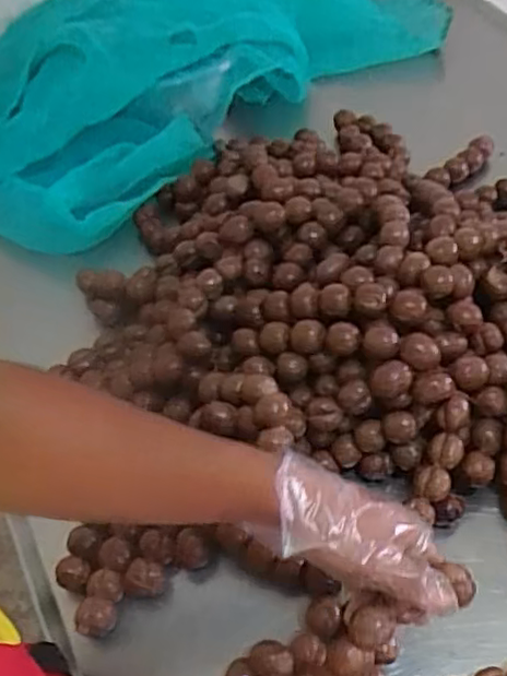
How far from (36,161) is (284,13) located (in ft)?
1.458

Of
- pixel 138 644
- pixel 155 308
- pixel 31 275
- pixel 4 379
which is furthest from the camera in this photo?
pixel 31 275

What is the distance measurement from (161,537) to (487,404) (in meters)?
0.350

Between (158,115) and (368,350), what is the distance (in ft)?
1.930

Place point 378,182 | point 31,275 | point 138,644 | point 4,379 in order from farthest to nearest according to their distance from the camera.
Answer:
point 31,275
point 378,182
point 138,644
point 4,379

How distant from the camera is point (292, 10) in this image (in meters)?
1.167

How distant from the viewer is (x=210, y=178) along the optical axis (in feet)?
3.346

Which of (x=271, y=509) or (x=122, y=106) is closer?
(x=271, y=509)

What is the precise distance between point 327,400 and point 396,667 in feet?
0.858

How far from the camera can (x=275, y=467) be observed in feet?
1.647

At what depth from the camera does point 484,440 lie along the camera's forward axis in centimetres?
68.6

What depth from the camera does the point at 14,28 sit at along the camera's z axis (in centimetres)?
119.2

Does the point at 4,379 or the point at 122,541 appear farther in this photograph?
the point at 122,541

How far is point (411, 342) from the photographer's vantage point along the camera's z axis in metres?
0.687

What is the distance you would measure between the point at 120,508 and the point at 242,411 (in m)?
0.202

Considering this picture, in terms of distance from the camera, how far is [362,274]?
2.479 ft

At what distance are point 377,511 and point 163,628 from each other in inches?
11.56

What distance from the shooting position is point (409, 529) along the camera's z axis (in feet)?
1.656

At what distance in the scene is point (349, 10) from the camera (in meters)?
1.259

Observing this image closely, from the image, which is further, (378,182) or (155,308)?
(378,182)

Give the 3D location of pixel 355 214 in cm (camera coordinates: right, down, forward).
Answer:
(12.7, -14.8, 88.2)

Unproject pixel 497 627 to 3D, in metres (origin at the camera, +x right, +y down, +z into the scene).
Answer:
(0.227, 0.269, 0.606)

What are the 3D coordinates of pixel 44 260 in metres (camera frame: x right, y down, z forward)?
(-0.300, -0.107, 1.053)
